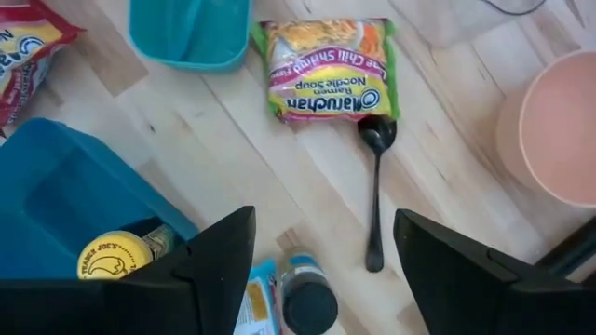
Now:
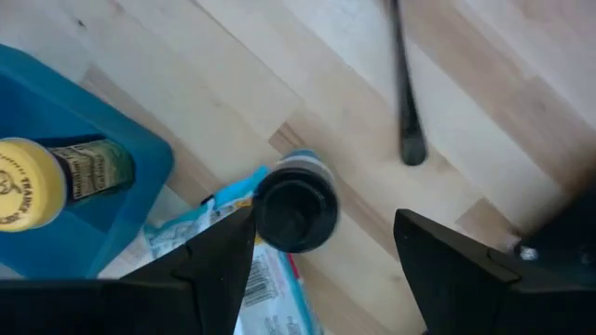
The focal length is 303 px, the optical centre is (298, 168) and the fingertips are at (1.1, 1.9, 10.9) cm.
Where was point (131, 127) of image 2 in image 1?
[176, 214]
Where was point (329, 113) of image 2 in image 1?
[321, 227]
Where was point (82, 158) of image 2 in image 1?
[158, 247]
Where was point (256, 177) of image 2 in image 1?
[264, 267]
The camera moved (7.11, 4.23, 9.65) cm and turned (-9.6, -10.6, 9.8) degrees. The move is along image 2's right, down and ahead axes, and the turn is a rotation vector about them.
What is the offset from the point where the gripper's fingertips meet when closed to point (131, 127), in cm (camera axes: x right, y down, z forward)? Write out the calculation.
Same point in image 1: (176, 214)
Lens distortion: small
Without the rotation = (176, 214) rotated by (9.6, 10.6, -9.8) degrees = (243, 176)
Disparity in x = 243 - 131 = 112 px
Pixels from centre = 243 - 298 = -55 px
Depth = (focal length * move right - pixels from centre * move ahead) / disparity = (303 * 7.11 - (-55) * 9.65) / 112 = (2154.33 - (-530.75)) / 112 = 2685.08 / 112 = 24.0 cm
Right of the camera = (x - centre x) * depth / focal length = (131 - 298) * 24.0 / 303 = -13.2 cm
Down from the camera = (y - centre y) * depth / focal length = (127 - 168) * 24.0 / 303 = -3.2 cm
From the fingertips = (right, down, depth) - fingertips = (-13.2, -3.2, 24.0) - (1.1, 1.9, 10.9) = (-14.3, -5.1, 13.1) cm
Would closing now pinch that exact spot? no
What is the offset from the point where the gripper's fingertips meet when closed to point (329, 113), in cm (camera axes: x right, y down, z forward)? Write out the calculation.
Same point in image 1: (321, 227)
Lens distortion: small
Without the rotation = (321, 227) rotated by (9.6, 10.6, -9.8) degrees = (383, 167)
Disparity in x = 383 - 329 = 54 px
Pixels from centre = 383 - 298 = 85 px
Depth = (focal length * move right - pixels from centre * move ahead) / disparity = (303 * 7.11 - 85 * 9.65) / 54 = (2154.33 - 820.25) / 54 = 1334.08 / 54 = 24.7 cm
Right of the camera = (x - centre x) * depth / focal length = (329 - 298) * 24.7 / 303 = 2.5 cm
Down from the camera = (y - centre y) * depth / focal length = (113 - 168) * 24.7 / 303 = -4.5 cm
From the fingertips = (right, down, depth) - fingertips = (2.5, -4.5, 24.7) - (1.1, 1.9, 10.9) = (1.4, -6.4, 13.8) cm
Would closing now pinch that exact spot? no
